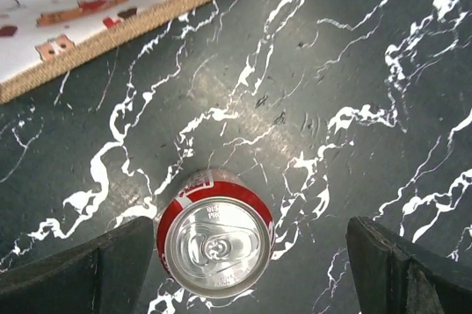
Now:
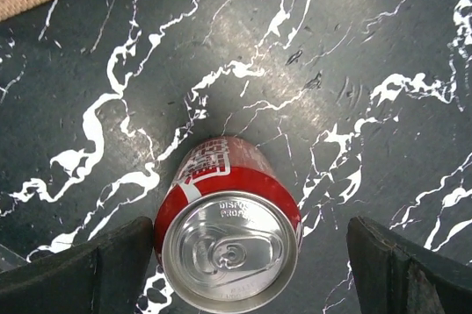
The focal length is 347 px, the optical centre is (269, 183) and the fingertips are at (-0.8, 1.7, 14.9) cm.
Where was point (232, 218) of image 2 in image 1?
[217, 219]
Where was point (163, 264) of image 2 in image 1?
[166, 261]
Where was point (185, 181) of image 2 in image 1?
[180, 196]
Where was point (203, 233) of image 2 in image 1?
[195, 232]
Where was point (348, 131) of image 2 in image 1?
[313, 156]
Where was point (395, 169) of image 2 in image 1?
[357, 185]
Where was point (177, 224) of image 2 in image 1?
[175, 228]
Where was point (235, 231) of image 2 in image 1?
[220, 229]
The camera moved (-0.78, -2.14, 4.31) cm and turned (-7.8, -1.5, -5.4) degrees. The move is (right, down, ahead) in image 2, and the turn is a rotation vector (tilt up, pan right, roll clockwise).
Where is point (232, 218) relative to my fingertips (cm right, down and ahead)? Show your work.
Match in image 1: (217, 219)
Lens distortion: small
With the camera's turn undone = (217, 219) rotated by (7.8, 1.5, 5.4) degrees = (226, 167)
Parallax in y = 167 - 218 = -51 px
Pixels from centre = 167 - 183 = -16 px
Depth = (focal length × move down - pixels from centre × move ahead) / parallax = (347 × (-2.14) - (-16) × 4.31) / (-51) = (-742.58 - (-68.96)) / (-51) = -673.62 / (-51) = 13.2 cm
Right of the camera = (x - centre x) × depth / focal length = (232 - 269) × 13.2 / 347 = -1.4 cm
Down from the camera = (y - centre y) × depth / focal length = (218 - 183) × 13.2 / 347 = 1.3 cm
From the fingertips = (right, down, depth) - fingertips = (-1.4, 1.3, 13.2) - (-0.8, 1.7, 14.9) = (-0.6, -0.4, -1.7) cm
If I closed now, would that point be between the fingertips? maybe
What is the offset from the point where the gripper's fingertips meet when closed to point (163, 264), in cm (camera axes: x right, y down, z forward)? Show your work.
Match in image 1: (166, 261)
Lens distortion: small
With the camera's turn undone = (166, 261) rotated by (7.8, 1.5, 5.4) degrees = (173, 203)
Parallax in y = 203 - 264 = -61 px
Pixels from centre = 203 - 183 = 20 px
Depth = (focal length × move down - pixels from centre × move ahead) / parallax = (347 × (-2.14) - 20 × 4.31) / (-61) = (-742.58 - 86.2) / (-61) = -828.78 / (-61) = 13.6 cm
Right of the camera = (x - centre x) × depth / focal length = (163 - 269) × 13.6 / 347 = -4.2 cm
Down from the camera = (y - centre y) × depth / focal length = (264 - 183) × 13.6 / 347 = 3.2 cm
From the fingertips = (right, down, depth) - fingertips = (-4.2, 3.2, 13.6) - (-0.8, 1.7, 14.9) = (-3.4, 1.5, -1.3) cm
If I closed now, would that point be between the fingertips? maybe
